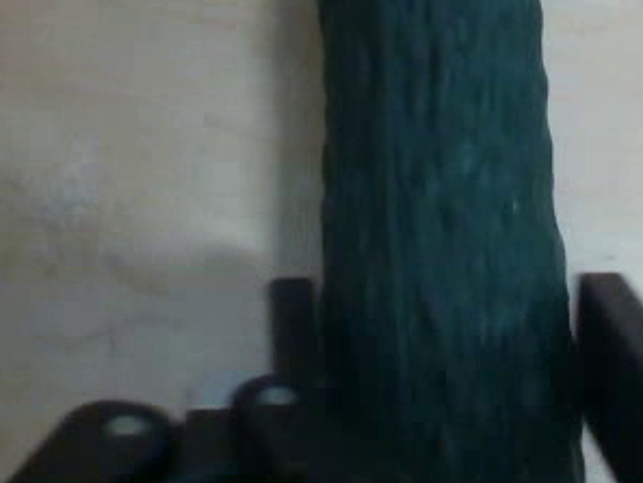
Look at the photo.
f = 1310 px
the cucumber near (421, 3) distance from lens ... 19.3 centimeters.
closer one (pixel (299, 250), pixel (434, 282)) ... Pixel (434, 282).
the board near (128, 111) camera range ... 22.4 centimeters.
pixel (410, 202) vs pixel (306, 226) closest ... Pixel (410, 202).
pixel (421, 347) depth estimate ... 18.7 centimeters.
